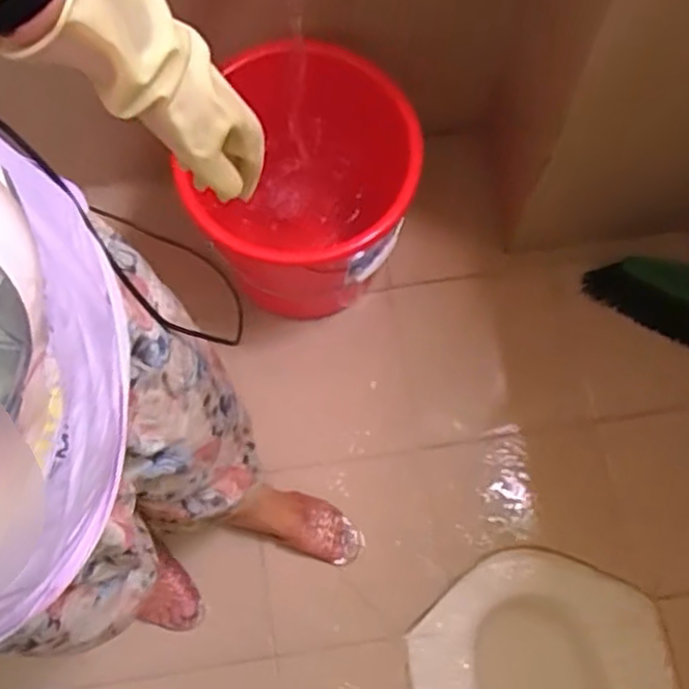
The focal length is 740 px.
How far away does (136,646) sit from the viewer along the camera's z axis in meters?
1.176

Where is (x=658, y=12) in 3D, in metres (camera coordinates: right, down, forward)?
(0.434, -0.455, 1.082)

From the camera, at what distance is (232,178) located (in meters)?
0.607

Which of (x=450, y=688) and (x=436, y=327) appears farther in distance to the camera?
(x=436, y=327)

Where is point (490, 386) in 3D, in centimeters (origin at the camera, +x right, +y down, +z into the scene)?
(26.0, 7.9, 132.7)

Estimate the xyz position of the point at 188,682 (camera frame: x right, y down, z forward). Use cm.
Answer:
(-25.6, 55.7, 116.9)

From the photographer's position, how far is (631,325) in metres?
1.327

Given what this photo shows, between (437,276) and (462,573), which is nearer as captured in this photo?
(462,573)

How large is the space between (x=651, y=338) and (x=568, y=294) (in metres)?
0.161

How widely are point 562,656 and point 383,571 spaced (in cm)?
34.5

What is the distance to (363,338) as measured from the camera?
1330 millimetres

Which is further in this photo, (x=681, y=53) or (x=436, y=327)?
(x=436, y=327)

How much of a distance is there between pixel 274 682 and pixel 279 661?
0.114ft

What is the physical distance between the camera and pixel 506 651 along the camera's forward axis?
4.219ft

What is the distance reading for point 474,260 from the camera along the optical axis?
1.389m

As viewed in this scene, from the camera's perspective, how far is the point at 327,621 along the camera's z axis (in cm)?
119.0

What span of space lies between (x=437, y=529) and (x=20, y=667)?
0.718 m

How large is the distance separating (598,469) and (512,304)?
0.327 m

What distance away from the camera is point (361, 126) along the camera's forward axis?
1.135 m

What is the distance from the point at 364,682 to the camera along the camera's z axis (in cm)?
115.5

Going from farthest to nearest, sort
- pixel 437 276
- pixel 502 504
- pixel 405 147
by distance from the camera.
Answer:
pixel 437 276
pixel 502 504
pixel 405 147

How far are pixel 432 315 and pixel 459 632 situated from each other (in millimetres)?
548

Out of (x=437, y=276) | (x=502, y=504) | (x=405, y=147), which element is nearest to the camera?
(x=405, y=147)
